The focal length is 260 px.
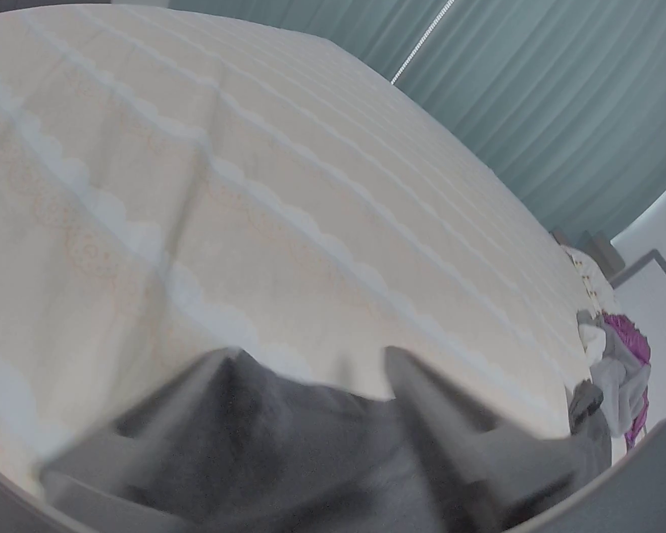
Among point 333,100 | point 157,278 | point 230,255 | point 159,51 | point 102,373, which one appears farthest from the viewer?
point 333,100

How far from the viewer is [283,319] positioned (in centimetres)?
11.8

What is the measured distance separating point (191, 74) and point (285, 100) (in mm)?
103

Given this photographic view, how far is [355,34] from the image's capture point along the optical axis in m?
1.01

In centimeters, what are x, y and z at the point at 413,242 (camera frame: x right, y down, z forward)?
(7.0, -1.9, 22.2)

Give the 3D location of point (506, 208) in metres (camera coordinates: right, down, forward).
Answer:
(0.467, -0.138, 0.624)

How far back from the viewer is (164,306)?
90mm

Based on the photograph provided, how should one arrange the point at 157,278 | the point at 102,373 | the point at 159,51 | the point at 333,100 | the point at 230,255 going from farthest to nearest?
1. the point at 333,100
2. the point at 159,51
3. the point at 230,255
4. the point at 157,278
5. the point at 102,373

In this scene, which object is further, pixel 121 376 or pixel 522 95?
pixel 522 95

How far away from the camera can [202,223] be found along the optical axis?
0.387 ft

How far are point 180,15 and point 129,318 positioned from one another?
19.10 inches

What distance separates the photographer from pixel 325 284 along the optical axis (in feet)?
0.47

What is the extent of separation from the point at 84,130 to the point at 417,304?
239 mm

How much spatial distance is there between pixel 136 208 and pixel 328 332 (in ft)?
0.36

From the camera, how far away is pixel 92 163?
3.69 inches

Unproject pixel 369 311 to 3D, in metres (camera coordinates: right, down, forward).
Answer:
(0.021, 0.026, 0.151)

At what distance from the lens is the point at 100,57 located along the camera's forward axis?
12.5 cm

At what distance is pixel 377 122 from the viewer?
0.39 metres

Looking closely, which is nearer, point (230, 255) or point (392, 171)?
point (230, 255)

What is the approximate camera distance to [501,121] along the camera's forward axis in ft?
3.54

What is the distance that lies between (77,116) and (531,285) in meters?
0.57

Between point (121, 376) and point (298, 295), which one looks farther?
point (298, 295)

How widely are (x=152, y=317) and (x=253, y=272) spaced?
5.0 cm
